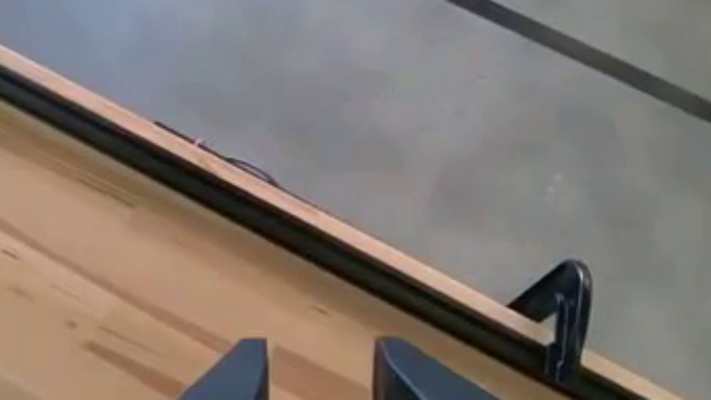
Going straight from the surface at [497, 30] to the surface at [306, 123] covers 63 cm.
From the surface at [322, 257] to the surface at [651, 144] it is 154 cm.
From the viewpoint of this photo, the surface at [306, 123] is 165 cm away.
